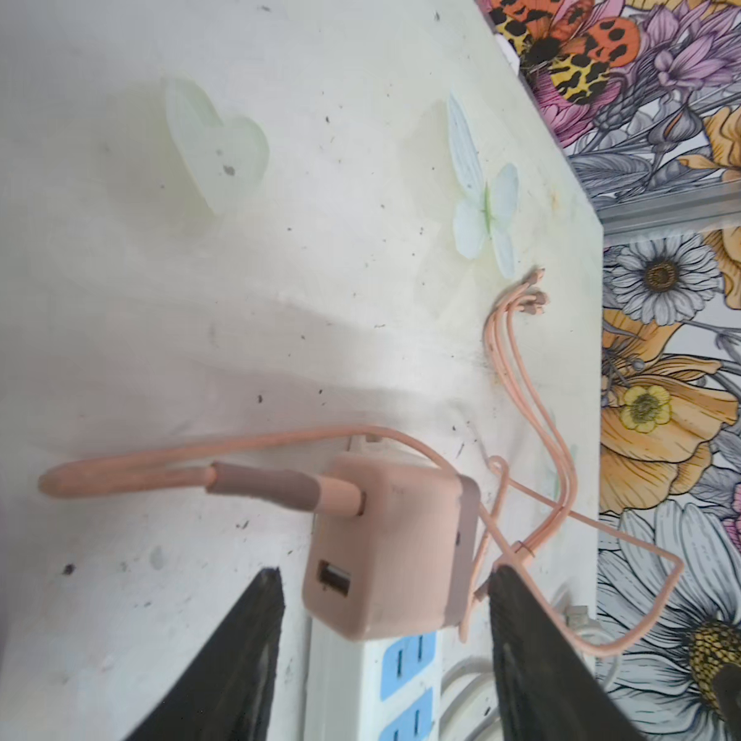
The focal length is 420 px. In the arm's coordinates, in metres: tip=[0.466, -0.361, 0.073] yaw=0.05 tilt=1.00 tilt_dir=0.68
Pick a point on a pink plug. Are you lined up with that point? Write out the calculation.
Pink plug: at (388, 551)
Where the gripper would land if lowered vertically: (354, 585)
Error right in the picture ≈ 0.007 m
Error up in the picture ≈ 0.007 m
Picture right, in the arm's axes = (cos(yaw), sin(yaw)) = (cos(0.05), sin(0.05)) = (0.999, 0.050)
Picture up, in the arm's axes = (-sin(yaw), cos(yaw)) = (-0.050, 0.999)
Move = error right × picture right + error up × picture up = 0.007 × (0.999, 0.050) + 0.007 × (-0.050, 0.999) = (0.007, 0.007) m
Target = tip + move = (0.466, -0.361) + (0.007, 0.007) = (0.473, -0.354) m
Length of the move = √(0.007² + 0.007²) = 0.010 m
Lined up (within 0.02 m)? 0.010 < 0.02, so yes
